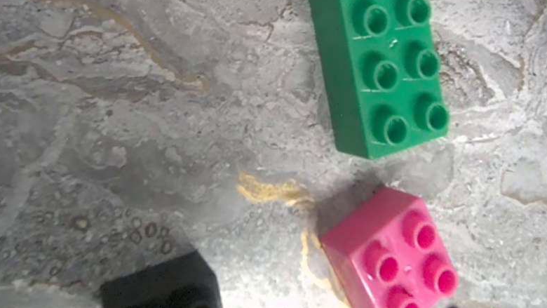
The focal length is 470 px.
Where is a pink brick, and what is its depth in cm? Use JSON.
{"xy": [383, 250], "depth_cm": 14.5}
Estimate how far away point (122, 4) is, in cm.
14.2
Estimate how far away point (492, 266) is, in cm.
18.5
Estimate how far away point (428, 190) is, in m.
0.18
